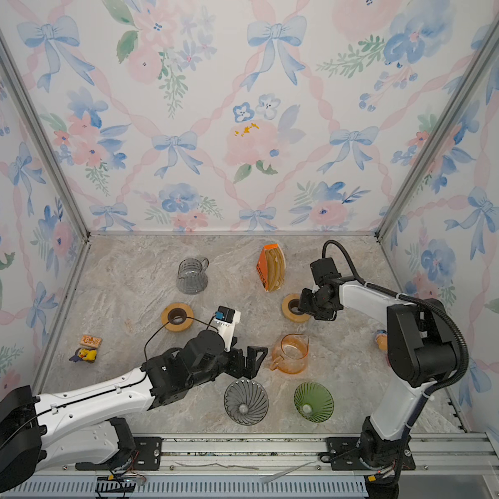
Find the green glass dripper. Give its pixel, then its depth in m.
(314, 402), 0.825 m
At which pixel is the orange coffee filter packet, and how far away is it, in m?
(271, 263), 1.048 m
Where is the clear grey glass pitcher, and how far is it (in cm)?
(191, 278), 100.8 cm
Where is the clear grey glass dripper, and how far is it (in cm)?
(245, 403), 81.8 cm
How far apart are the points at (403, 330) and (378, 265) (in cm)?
71.2
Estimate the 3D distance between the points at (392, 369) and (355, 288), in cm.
18.7
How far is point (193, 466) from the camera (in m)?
0.74
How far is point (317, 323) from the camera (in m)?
1.00
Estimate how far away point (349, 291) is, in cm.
71.7
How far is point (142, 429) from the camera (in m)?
0.80
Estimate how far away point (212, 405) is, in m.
0.83
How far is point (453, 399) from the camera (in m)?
0.89
